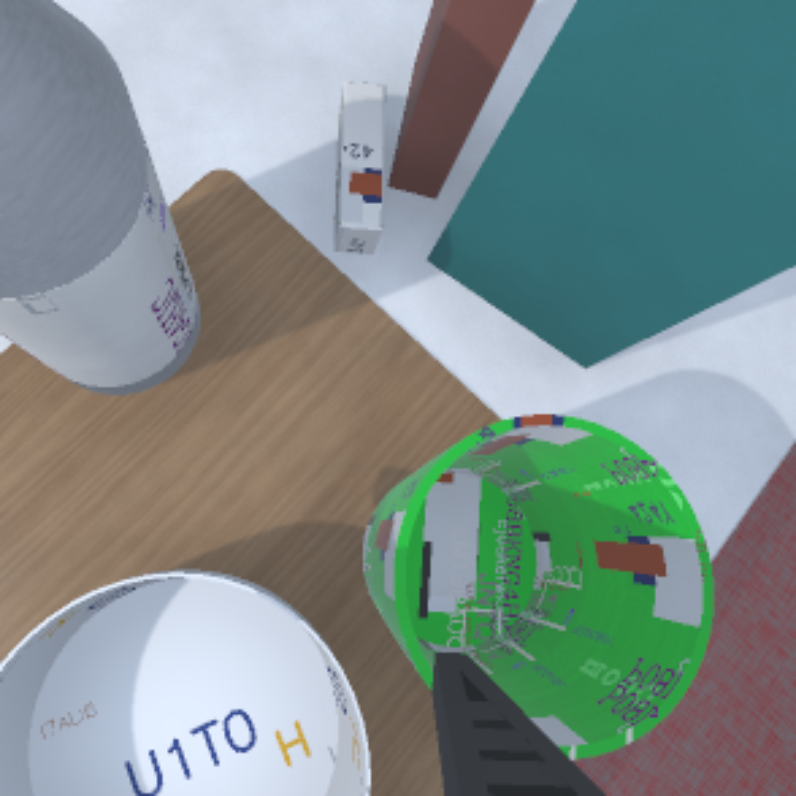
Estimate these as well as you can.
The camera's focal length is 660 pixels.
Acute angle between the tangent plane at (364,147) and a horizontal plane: 0 degrees
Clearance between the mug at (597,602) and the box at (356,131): 9 cm
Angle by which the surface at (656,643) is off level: 87 degrees
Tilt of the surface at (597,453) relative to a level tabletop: 87 degrees
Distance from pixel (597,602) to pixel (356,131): 18 cm
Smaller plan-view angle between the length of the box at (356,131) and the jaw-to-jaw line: 90 degrees
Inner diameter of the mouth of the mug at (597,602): 7 cm
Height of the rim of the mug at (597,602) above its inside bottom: 8 cm
